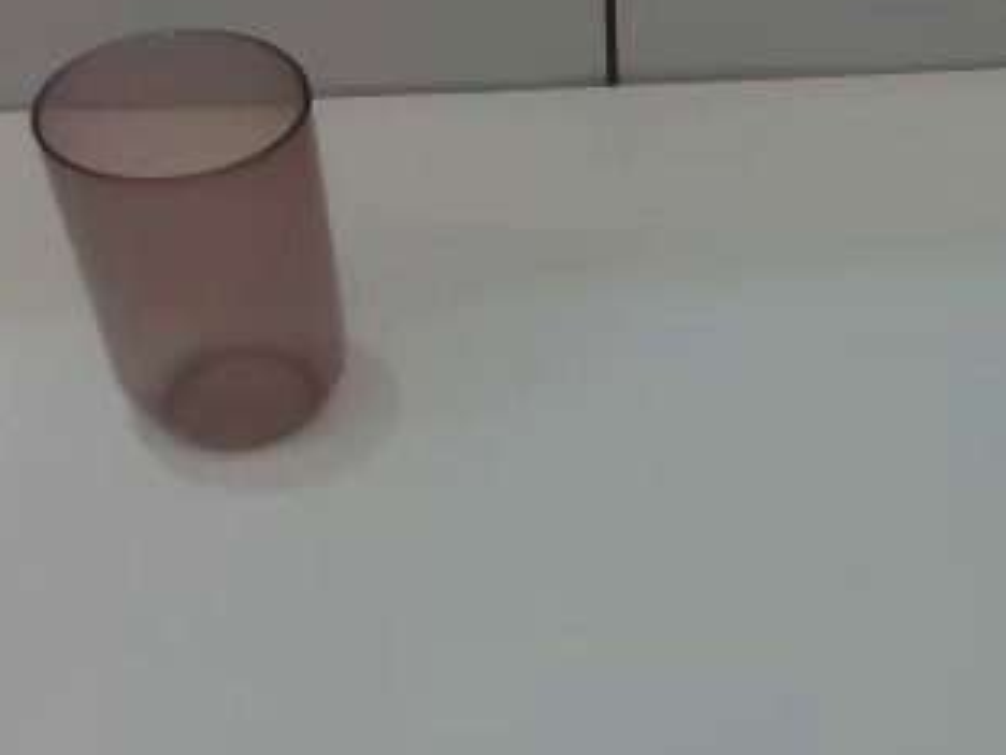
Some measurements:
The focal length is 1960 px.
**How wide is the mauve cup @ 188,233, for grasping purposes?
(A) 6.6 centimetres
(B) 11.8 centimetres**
(A)

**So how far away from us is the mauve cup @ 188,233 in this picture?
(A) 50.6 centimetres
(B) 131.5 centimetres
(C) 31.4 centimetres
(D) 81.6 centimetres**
(A)

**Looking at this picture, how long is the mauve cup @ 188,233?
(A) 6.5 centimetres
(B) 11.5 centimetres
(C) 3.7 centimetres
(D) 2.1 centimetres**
(B)

